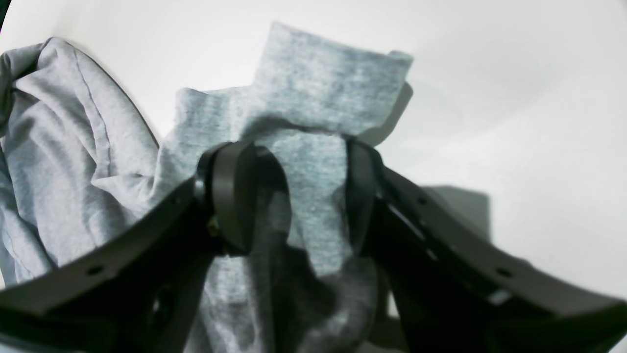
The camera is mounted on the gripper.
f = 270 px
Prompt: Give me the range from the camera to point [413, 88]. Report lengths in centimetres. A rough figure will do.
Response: 12

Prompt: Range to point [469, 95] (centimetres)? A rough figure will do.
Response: 11

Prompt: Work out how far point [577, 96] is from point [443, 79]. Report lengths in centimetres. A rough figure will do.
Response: 5

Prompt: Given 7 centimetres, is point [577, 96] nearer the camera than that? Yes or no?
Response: No.

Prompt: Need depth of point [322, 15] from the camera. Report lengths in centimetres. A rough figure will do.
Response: 14

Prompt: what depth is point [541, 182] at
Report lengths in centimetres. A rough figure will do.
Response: 10

